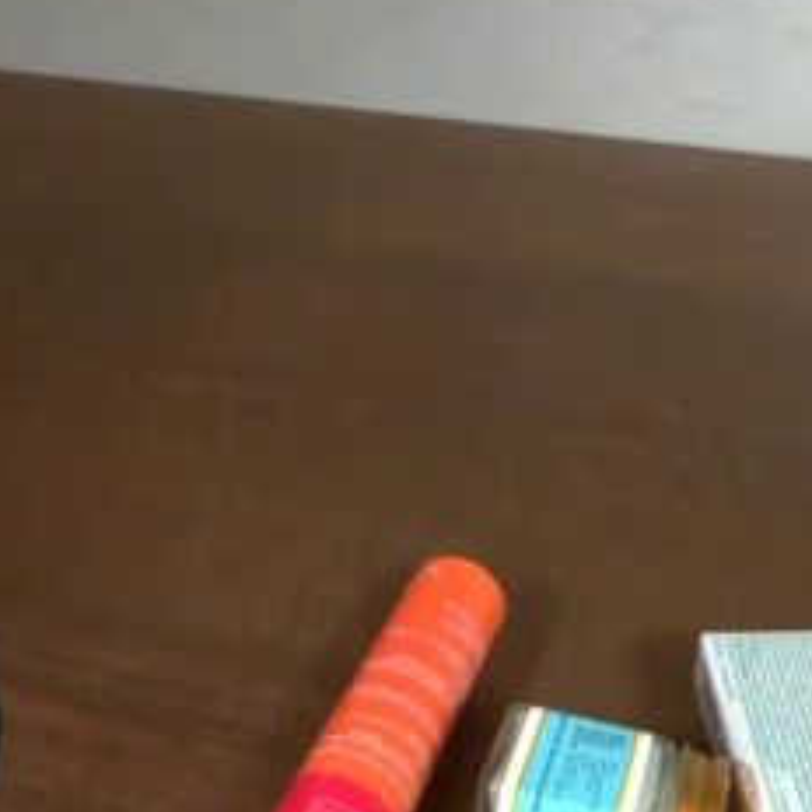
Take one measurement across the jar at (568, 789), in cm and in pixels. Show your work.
Actual size ≈ 5.4 cm
Edges: (481, 789), (729, 789)
Size in pixels = 729 − 481 = 248 px
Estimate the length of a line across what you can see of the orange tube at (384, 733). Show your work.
Actual size ≈ 2.4 cm
Edges: (340, 707), (431, 761)
Size in pixels = √((431 − 340)² + (761 − 707)²) = 106 px
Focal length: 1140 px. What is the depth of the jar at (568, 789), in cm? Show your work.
Distance = focal length × actual size / size in pixels = 1140 × 5.4 / 248 = 24.8 cm
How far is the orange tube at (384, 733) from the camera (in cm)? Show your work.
Distance = focal length × actual size / size in pixels = 1140 × 2.4 / 106 = 25.8 cm
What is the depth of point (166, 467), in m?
0.38
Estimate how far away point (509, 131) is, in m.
0.65
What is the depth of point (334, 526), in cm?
36.3
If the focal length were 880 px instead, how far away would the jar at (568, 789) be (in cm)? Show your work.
Distance = focal length × actual size / size in pixels = 880 × 5.4 / 248 = 19.2 cm
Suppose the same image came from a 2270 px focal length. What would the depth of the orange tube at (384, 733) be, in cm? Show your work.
Distance = focal length × actual size / size in pixels = 2270 × 2.4 / 106 = 51.4 cm
